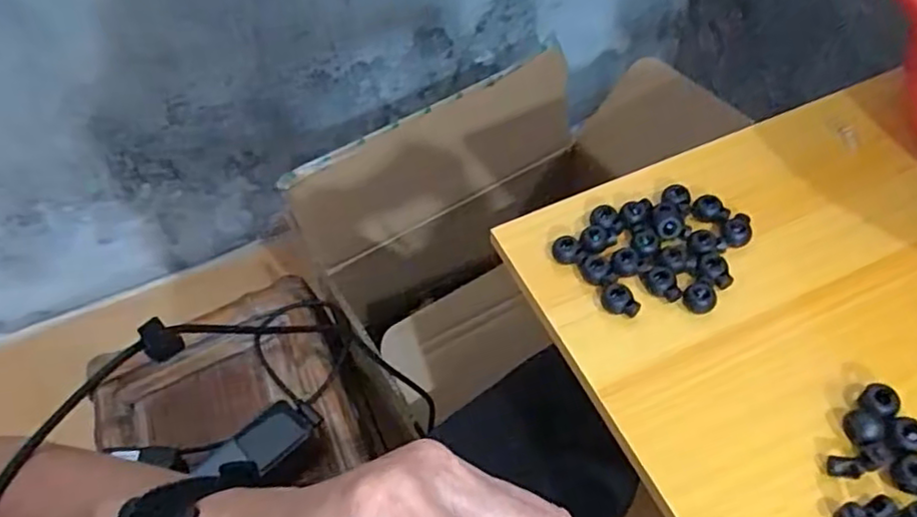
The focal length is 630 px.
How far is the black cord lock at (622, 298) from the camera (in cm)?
36.1
